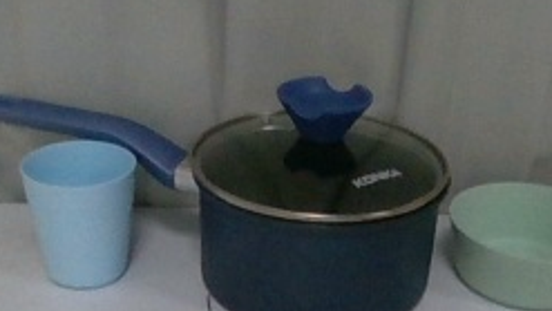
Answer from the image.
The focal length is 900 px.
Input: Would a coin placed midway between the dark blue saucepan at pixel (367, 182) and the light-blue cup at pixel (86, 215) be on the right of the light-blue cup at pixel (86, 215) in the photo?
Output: Yes.
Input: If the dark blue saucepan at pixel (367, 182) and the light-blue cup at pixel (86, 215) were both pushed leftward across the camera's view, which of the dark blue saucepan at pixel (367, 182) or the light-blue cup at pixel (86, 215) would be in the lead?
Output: The light-blue cup.
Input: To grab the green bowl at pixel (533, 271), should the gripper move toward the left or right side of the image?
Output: Right.
